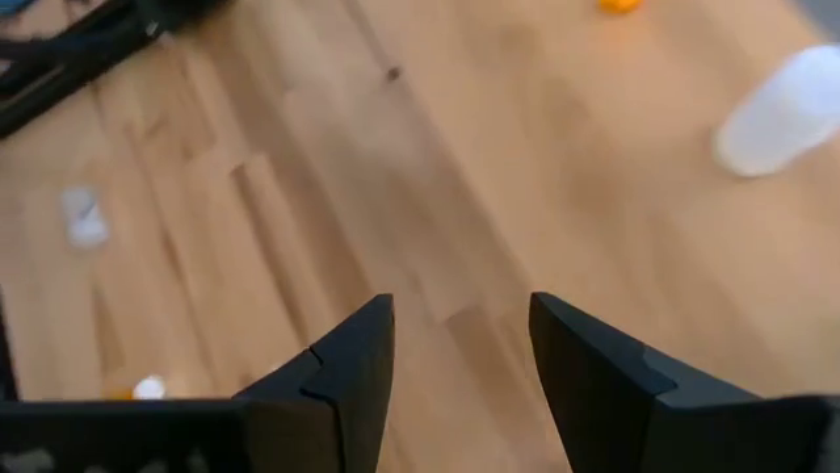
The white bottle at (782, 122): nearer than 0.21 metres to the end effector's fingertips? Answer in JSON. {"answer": true}
